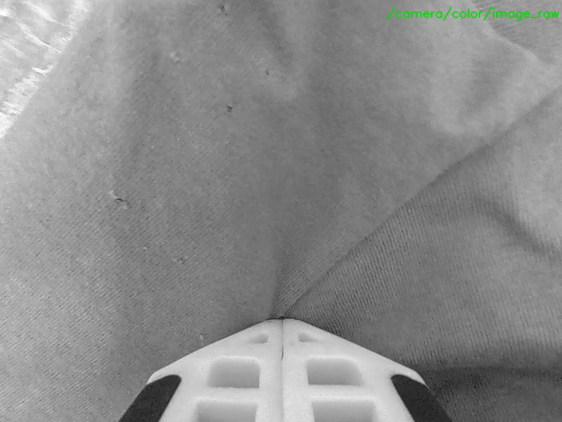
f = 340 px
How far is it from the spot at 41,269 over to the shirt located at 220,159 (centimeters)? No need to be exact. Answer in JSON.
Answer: {"value_cm": 6}
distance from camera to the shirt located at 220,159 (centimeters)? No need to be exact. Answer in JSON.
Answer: {"value_cm": 9}
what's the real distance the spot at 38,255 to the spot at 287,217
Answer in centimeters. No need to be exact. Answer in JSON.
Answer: {"value_cm": 7}
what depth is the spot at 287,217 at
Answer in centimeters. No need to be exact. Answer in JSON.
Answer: {"value_cm": 9}
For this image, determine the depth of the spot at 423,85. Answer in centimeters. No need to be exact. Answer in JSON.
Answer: {"value_cm": 8}
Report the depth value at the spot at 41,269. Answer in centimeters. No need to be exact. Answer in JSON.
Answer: {"value_cm": 10}
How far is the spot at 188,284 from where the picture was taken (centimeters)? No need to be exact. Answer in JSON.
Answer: {"value_cm": 9}
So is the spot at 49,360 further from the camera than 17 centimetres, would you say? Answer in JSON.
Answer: {"value": false}
